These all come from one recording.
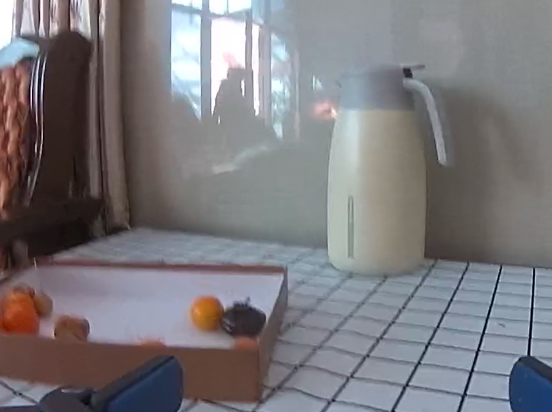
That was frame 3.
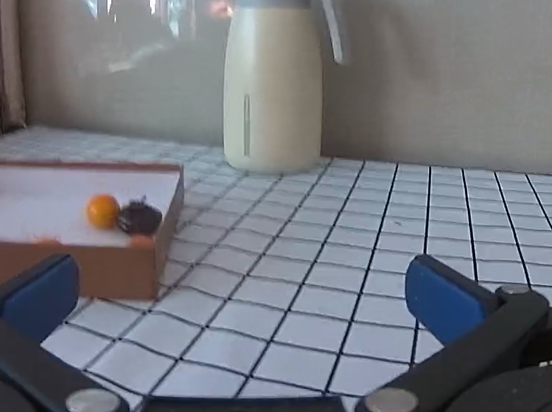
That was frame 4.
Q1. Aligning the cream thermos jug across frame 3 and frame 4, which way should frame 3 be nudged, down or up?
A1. up

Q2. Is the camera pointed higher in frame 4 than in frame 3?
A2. no

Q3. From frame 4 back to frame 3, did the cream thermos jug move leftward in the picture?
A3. no

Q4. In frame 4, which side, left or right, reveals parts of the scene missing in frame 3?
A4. right

